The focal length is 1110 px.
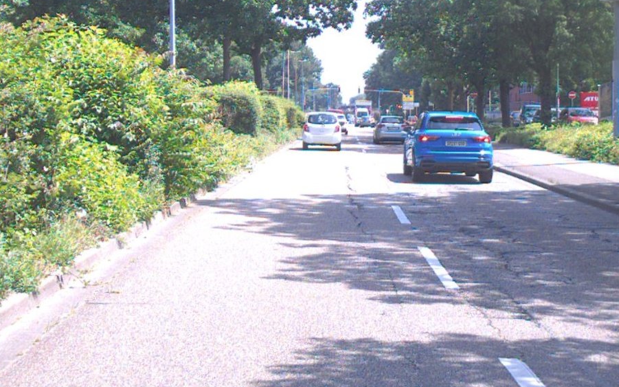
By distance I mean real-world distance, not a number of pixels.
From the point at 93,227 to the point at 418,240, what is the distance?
401cm

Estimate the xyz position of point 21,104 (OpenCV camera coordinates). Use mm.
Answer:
(-2697, -792, 10355)

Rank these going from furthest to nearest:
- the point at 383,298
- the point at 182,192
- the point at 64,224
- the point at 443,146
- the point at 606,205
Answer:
the point at 443,146, the point at 606,205, the point at 182,192, the point at 64,224, the point at 383,298

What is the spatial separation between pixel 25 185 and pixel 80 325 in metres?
1.53

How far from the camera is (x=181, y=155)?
16.1 metres

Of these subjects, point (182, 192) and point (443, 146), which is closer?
point (182, 192)

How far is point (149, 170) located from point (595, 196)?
27.6 ft

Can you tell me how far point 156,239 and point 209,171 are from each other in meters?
4.59

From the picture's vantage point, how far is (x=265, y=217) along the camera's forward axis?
16406 millimetres

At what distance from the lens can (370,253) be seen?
12.5 m

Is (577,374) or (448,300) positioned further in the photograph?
(448,300)

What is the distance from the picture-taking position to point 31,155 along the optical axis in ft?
32.9

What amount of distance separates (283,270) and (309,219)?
530 cm

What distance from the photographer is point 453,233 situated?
14.8 meters

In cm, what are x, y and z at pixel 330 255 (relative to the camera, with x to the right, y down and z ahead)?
(23, 64, 1223)

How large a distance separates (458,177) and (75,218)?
54.4 ft

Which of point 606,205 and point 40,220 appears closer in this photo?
point 40,220

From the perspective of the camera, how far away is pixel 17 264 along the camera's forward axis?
8078mm

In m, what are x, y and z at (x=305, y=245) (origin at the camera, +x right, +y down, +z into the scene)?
(-0.05, 0.58, 13.20)

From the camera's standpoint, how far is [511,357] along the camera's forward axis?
724cm

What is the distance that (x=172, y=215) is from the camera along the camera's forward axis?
643 inches

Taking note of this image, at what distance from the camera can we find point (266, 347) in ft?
24.8

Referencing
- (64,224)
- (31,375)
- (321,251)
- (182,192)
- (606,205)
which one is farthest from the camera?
(606,205)
